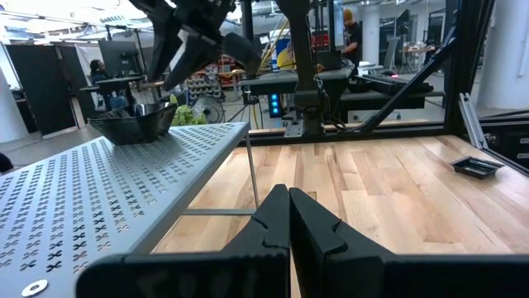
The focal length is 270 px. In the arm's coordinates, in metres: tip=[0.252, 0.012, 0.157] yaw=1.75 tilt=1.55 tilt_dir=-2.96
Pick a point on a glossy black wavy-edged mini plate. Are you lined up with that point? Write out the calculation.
Glossy black wavy-edged mini plate: pixel (132, 124)
Going straight down, the gripper lands: below the picture
Offset right in the picture ≈ -0.172 m
Offset up in the picture ≈ 0.209 m
Picture right, in the arm's axes = (cos(yaw), sin(yaw)) = (cos(1.75), sin(1.75)) = (-0.178, 0.984)
Picture up, in the arm's axes = (-sin(yaw), cos(yaw)) = (-0.984, -0.178)
Move = offset right × picture right + offset up × picture up = -0.172 × (-0.178, 0.984) + 0.209 × (-0.984, -0.178) = (-0.175, -0.206) m
Target = tip + move = (0.252, 0.012) + (-0.175, -0.206) = (0.077, -0.194) m
Distance to move = √((-0.175)² + (-0.206)²) = 0.270 m
Lined up (within 0.02 m)? 0.270 ≥ 0.02, so no
